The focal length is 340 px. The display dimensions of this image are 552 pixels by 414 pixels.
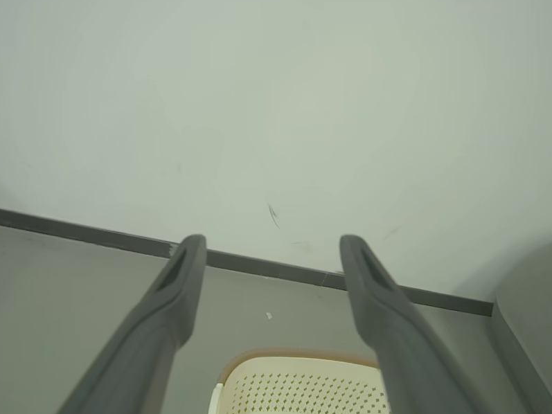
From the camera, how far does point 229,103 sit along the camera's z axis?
56.3cm

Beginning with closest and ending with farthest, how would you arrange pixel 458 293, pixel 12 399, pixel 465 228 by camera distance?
pixel 12 399
pixel 465 228
pixel 458 293

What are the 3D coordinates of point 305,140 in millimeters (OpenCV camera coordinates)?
(51, -116, 597)

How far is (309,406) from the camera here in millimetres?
530

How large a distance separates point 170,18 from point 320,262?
554 mm

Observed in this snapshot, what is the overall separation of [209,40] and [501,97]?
1.535 feet

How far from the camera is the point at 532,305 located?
2.068 feet

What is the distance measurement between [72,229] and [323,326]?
1.872 ft

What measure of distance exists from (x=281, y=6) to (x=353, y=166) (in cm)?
29.0

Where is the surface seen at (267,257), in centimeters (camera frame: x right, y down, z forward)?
(-1.9, 11.4, 77.3)

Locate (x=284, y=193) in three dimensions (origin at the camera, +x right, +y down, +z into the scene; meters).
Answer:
(0.016, -0.026, 0.666)

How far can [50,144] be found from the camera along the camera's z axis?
2.048ft

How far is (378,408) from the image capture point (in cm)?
50.9

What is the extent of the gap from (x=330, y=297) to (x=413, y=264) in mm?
200

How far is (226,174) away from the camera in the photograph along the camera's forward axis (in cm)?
64.7

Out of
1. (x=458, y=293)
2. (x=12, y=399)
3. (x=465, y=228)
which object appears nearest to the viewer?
(x=12, y=399)

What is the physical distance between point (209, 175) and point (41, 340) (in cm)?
38.7

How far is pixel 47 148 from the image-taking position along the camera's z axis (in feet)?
2.066

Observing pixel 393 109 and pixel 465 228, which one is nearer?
pixel 393 109

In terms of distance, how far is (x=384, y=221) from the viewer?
0.695 metres

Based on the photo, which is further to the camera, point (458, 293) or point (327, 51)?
point (458, 293)

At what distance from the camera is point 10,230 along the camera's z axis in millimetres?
702

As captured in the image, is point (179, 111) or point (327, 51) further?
point (179, 111)
